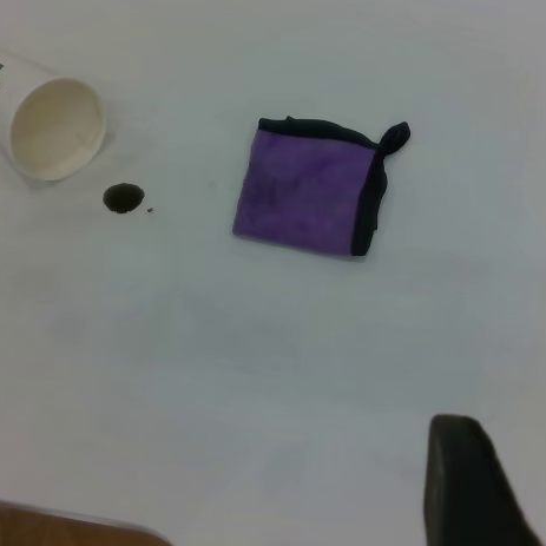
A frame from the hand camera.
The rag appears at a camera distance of 0.583 m.
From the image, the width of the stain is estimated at 0.030 m.
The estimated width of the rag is 0.117 m.
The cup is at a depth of 0.609 m.
